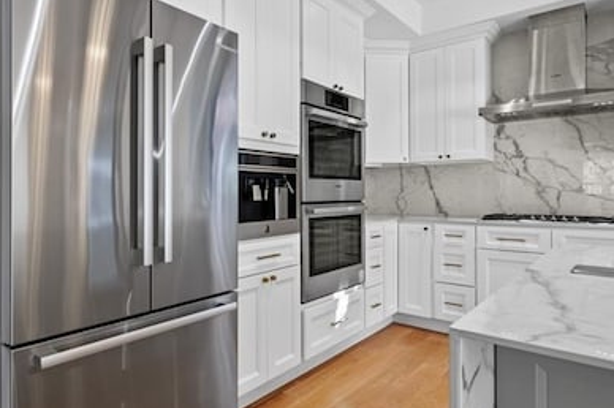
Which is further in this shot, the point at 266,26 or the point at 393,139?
the point at 393,139

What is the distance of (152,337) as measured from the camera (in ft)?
5.26

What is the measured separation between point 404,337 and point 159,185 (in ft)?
9.06

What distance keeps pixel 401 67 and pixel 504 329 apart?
11.5 feet

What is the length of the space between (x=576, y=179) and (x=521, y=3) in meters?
1.44

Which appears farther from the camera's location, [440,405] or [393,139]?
[393,139]

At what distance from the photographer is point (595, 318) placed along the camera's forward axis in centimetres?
107

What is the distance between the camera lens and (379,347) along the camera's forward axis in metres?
3.48

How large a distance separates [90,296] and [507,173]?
11.9 ft

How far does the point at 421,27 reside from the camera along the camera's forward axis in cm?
399

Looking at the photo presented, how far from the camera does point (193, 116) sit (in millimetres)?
1742

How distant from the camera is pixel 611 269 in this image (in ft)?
5.22

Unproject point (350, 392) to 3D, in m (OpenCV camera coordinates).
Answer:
(0.23, 1.08, 2.66)

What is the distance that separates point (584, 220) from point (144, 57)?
3.28m

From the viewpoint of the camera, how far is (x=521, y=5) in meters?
3.58

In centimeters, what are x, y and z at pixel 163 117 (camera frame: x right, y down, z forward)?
(-53, -32, 156)

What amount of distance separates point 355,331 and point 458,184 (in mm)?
1811

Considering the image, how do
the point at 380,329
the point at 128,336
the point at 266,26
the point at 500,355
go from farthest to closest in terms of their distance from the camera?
the point at 380,329
the point at 266,26
the point at 128,336
the point at 500,355

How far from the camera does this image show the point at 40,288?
127 cm

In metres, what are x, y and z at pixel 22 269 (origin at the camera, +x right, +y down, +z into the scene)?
(-0.83, 0.19, 1.23)

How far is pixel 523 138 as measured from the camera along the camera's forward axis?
13.0ft

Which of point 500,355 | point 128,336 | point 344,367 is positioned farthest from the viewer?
point 344,367
